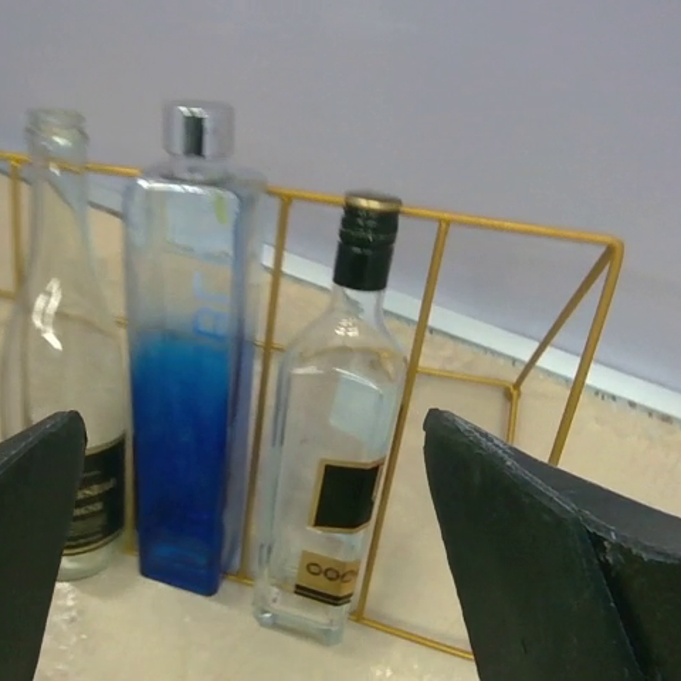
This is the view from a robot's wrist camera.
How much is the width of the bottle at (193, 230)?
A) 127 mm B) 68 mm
B) 68 mm
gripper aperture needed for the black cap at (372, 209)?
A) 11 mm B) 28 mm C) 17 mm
B) 28 mm
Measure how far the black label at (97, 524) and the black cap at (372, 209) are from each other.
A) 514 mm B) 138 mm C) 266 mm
C) 266 mm
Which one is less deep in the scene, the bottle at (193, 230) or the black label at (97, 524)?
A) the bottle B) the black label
A) the bottle
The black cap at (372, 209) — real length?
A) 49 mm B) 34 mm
A) 49 mm
